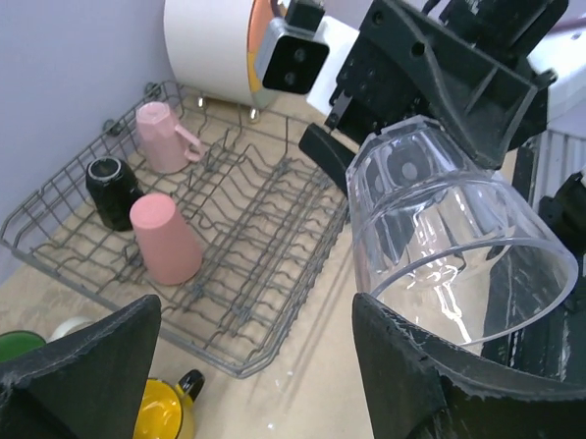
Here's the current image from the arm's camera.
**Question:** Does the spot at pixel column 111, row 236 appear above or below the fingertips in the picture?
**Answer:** Above

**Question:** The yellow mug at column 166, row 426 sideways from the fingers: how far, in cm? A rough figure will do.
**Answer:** Left by 12 cm

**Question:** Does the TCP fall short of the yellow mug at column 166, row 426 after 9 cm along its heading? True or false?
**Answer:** False

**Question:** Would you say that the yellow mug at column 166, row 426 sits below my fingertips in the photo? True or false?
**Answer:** True

